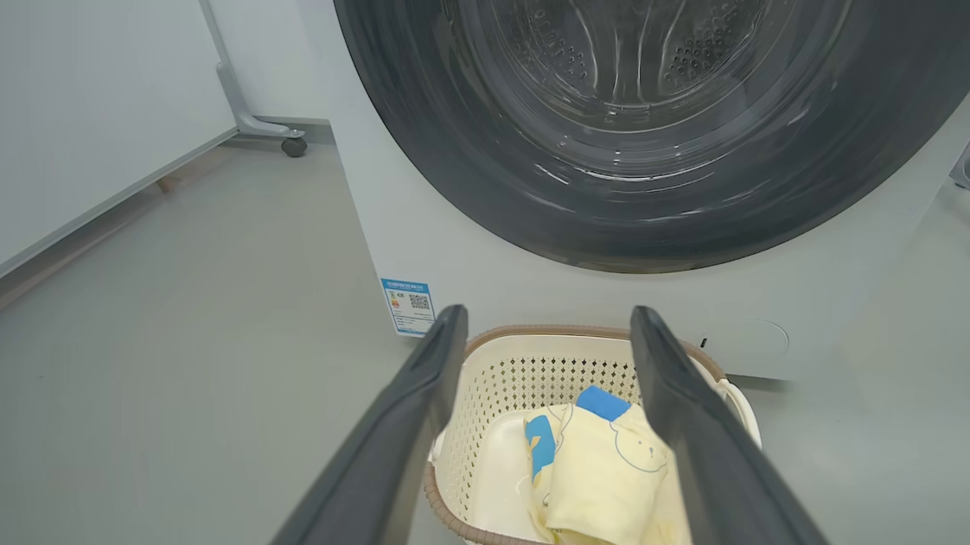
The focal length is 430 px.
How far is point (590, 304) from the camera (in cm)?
51.9
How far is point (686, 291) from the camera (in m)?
0.484
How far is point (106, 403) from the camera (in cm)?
55.4
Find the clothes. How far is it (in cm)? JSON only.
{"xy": [599, 482], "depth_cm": 38.0}
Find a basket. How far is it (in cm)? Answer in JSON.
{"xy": [557, 332], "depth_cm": 48.5}
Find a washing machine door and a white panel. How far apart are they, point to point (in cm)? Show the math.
Washing machine door: at (686, 170), depth ≈ 39.8 cm
White panel: at (80, 85), depth ≈ 75.6 cm
Difference in the image plane ≈ 103.5 cm
Depth difference = 75.6 − 39.8 = 35.8 cm
Total distance = √(difference in the image plane² + depth difference²) = √(103.5² + 35.8²) = 109.5 cm
